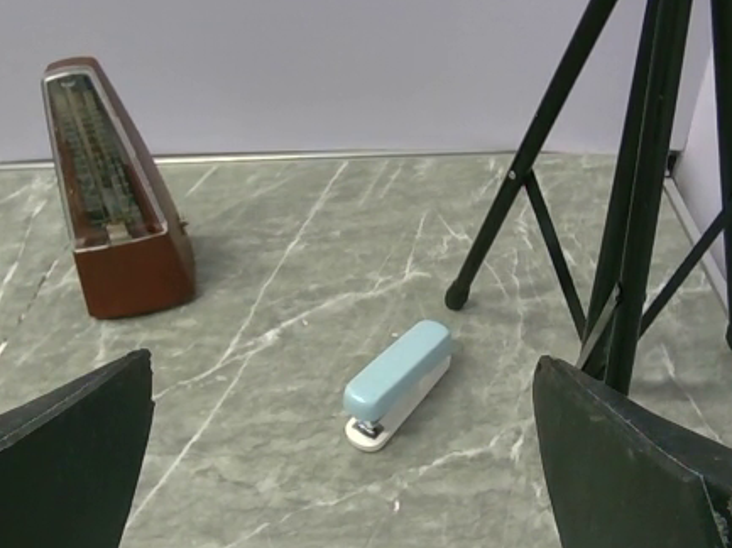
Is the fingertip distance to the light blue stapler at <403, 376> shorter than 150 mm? no
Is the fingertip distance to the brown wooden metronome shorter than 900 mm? yes
